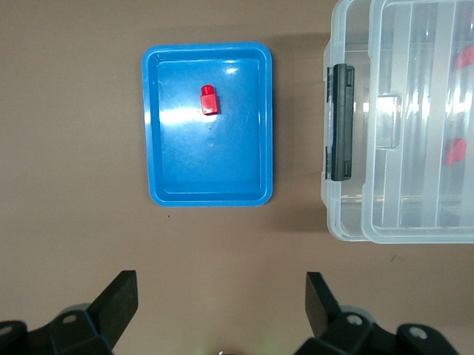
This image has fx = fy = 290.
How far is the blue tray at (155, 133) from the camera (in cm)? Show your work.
True size ≈ 32.9 cm
Opposite edges: (207, 44), (209, 205)
Size in pixels = √((209 − 207)² + (205 − 44)²) = 161 px
Distance from the camera = focal length × true size / size in pixels = 290 × 32.9 / 161 = 59.3 cm
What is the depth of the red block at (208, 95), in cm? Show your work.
True size ≈ 6.1 cm
Opposite edges: (207, 85), (211, 115)
Size in pixels = √((211 − 207)² + (115 − 85)²) = 30 px
Distance from the camera = focal length × true size / size in pixels = 290 × 6.1 / 30 = 59.0 cm
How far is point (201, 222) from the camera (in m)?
0.652
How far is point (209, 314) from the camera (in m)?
0.686
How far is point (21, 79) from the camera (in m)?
0.615
